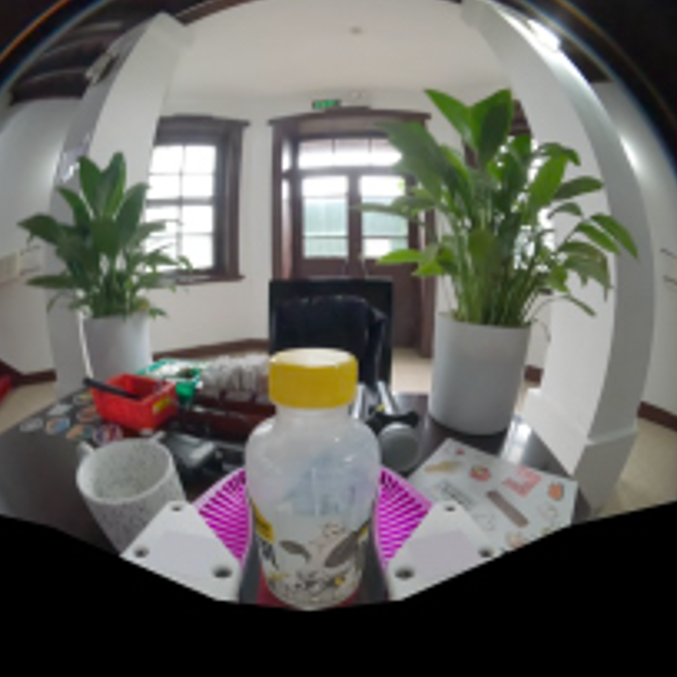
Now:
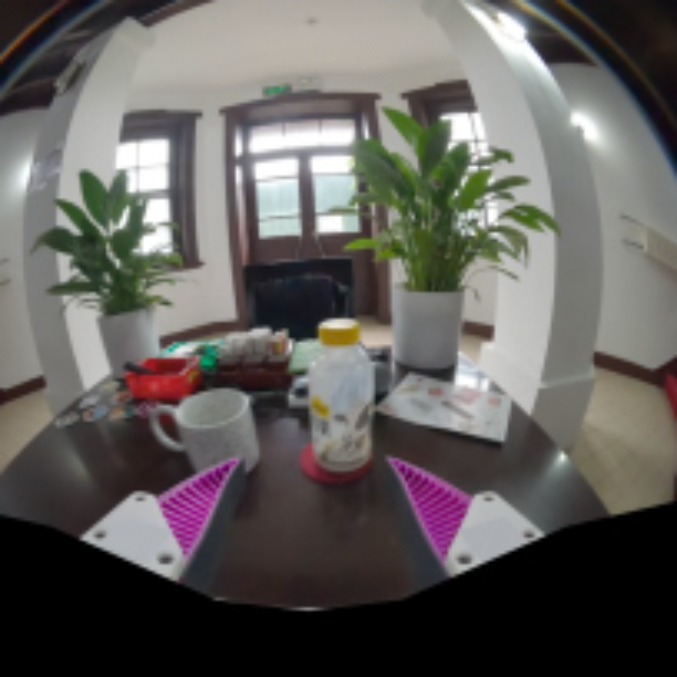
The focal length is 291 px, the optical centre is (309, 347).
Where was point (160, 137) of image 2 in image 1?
[207, 144]
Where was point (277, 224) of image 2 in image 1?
[323, 243]
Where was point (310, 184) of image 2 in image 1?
[358, 205]
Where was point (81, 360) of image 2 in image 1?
hidden
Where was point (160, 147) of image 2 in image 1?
[207, 155]
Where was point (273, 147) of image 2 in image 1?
[322, 164]
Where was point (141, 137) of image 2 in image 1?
[187, 142]
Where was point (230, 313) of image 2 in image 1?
[264, 332]
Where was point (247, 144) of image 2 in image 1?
[296, 159]
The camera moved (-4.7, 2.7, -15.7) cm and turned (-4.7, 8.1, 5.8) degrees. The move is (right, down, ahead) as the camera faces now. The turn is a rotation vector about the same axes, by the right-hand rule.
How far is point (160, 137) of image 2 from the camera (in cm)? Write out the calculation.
Same point in image 1: (207, 144)
Lens distortion: too large to triangulate
Depth by eye ~ 260.7 cm
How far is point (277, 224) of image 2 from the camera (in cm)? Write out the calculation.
Same point in image 1: (323, 243)
Lens distortion: too large to triangulate
Depth by eye ~ 350.6 cm
